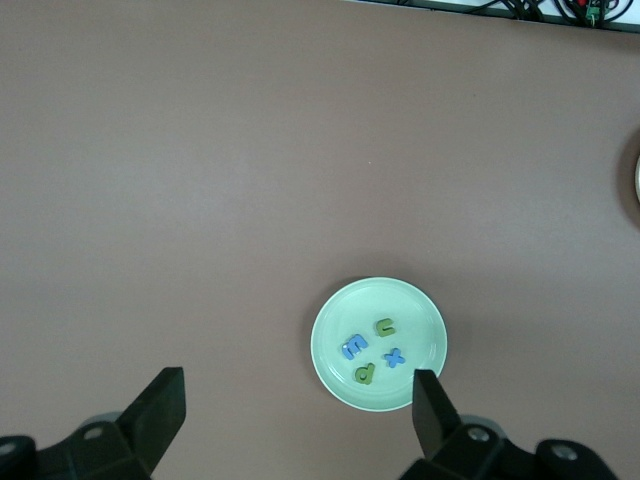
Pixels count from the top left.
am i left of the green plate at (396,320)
yes
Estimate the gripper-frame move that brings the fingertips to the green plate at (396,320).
right by 12.1 cm, down by 9.1 cm, forward by 41.9 cm
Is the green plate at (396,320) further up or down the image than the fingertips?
up
